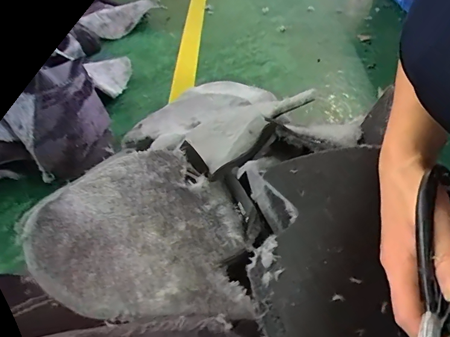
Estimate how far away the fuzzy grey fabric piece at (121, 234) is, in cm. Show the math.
Edges: (17, 234), (245, 234)
True size ≈ 21.9 cm
Size in the image = 245 - 17 = 228 px
Focal length ≈ 370 px
Depth = focal length · true size / size in the image = 370 · 21.9 / 228 = 35.5 cm
